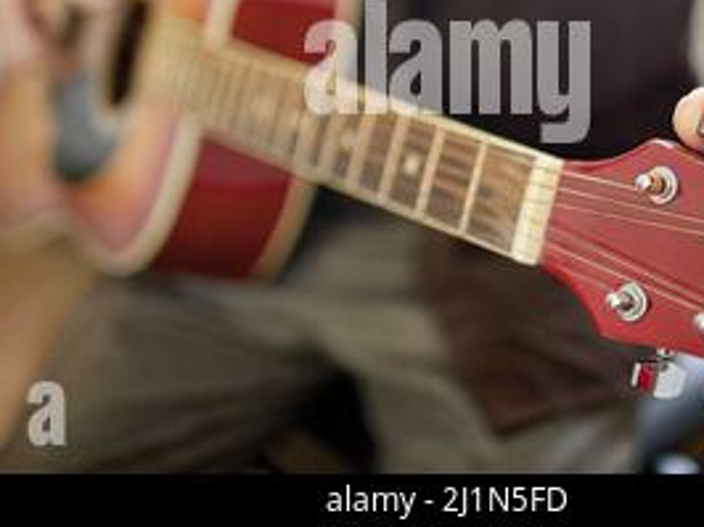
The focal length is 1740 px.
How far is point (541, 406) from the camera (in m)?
1.015
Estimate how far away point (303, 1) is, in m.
1.096
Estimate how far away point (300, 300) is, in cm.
112.1
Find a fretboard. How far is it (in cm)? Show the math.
Location: (355, 141)
Edge pixels: (149, 56), (546, 221)
Apparent size = √((546 − 149)² + (221 − 56)²) = 430 px
Real size ≈ 22.6 cm
Depth = focal length × real size / apparent size = 1740 × 22.6 / 430 = 91.5 cm
